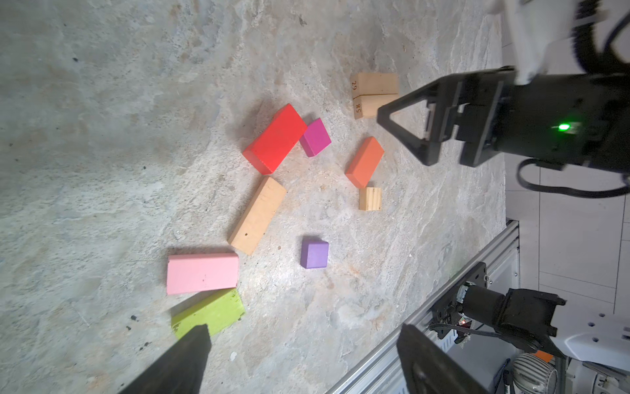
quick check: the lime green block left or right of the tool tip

Going by the photo, left.

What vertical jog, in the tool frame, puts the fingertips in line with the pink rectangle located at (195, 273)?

It's 4.8 centimetres down.

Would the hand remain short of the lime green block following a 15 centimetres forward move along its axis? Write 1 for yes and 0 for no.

0

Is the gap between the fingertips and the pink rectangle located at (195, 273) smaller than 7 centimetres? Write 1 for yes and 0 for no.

0

